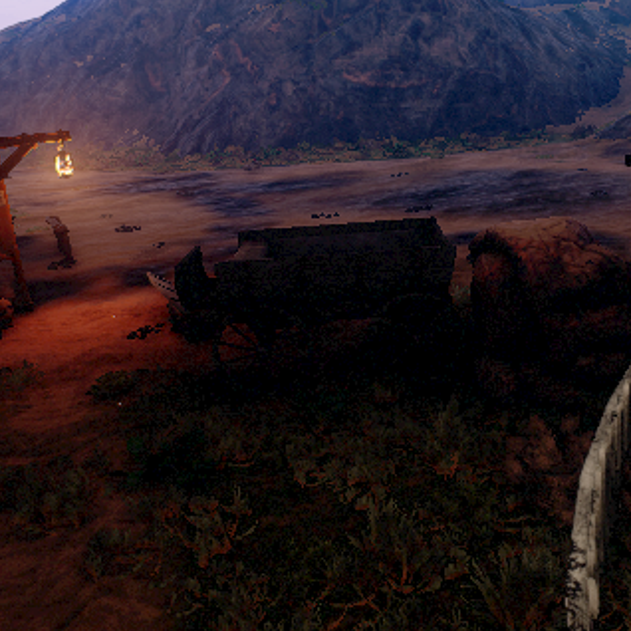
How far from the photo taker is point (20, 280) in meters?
11.5

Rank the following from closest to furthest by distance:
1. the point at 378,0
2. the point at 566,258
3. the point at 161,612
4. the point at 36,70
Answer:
the point at 161,612 → the point at 566,258 → the point at 378,0 → the point at 36,70

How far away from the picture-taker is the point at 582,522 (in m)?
3.83

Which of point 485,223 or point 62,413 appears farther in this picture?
point 485,223

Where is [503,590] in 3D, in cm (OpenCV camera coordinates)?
(125, 177, 434)

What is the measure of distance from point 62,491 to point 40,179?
2966 cm

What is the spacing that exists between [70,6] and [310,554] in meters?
61.2

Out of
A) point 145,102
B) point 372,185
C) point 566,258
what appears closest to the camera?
point 566,258

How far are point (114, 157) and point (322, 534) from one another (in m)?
37.4

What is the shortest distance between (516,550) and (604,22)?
55.5 meters

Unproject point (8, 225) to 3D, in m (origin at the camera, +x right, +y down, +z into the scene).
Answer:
(-5.25, -1.64, 11.29)

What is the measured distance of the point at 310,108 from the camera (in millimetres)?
35086

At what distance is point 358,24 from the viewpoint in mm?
36910

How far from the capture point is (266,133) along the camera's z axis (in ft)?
114

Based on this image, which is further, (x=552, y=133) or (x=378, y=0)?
(x=378, y=0)

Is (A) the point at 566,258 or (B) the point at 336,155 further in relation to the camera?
(B) the point at 336,155

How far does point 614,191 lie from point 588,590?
16.8 m

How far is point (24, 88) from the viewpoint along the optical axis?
154 feet

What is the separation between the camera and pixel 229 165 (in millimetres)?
31215

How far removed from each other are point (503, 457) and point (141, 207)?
702 inches

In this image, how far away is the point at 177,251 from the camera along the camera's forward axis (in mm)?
14960

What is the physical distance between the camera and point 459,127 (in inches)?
1299

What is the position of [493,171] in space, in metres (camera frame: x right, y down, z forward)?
(6.67, -5.44, 22.78)
